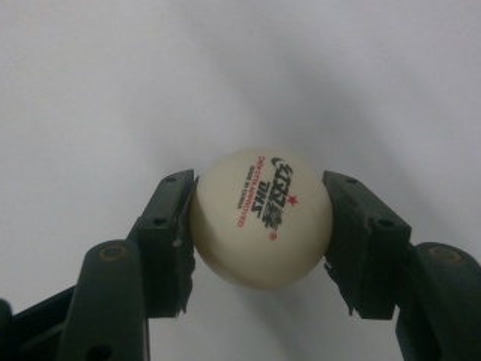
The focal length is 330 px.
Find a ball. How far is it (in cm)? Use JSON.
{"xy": [262, 205], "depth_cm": 8.2}
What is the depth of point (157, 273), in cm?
7.7
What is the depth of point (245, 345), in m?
0.15
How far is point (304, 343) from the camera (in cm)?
14.6
